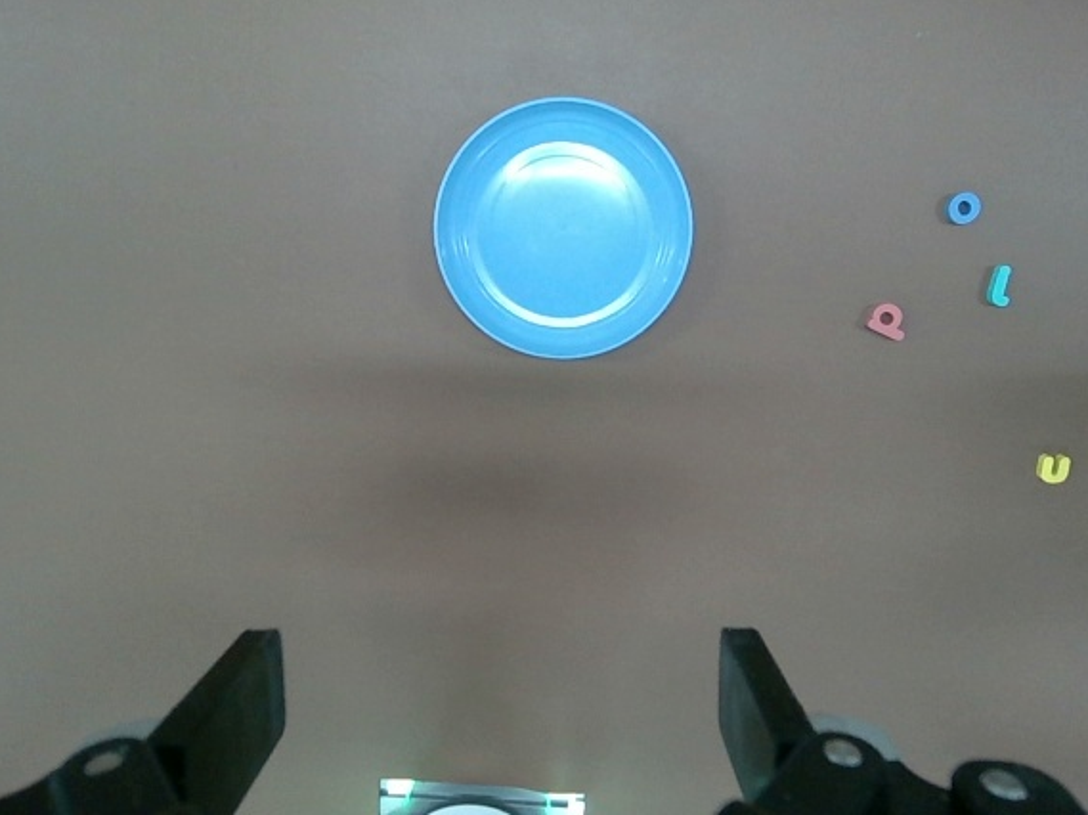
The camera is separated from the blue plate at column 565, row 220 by 58.1 cm.
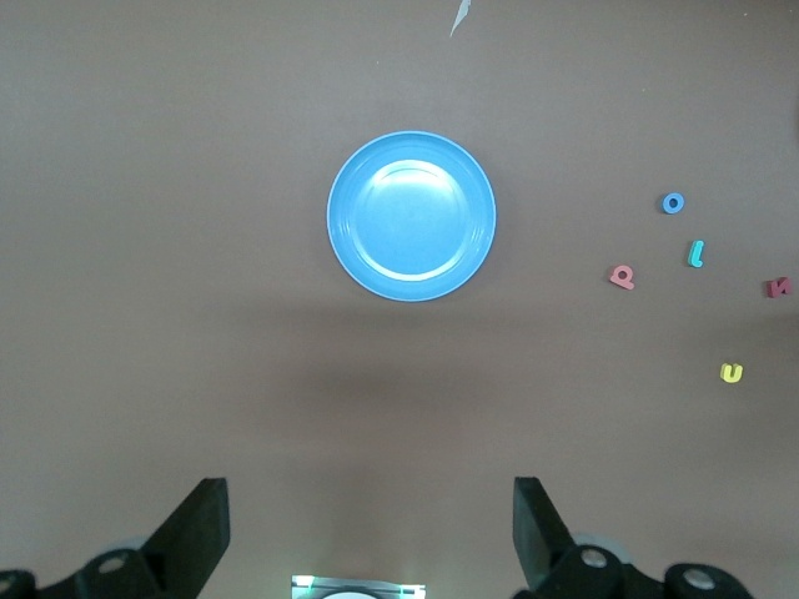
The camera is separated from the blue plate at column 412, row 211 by 58.1 cm.
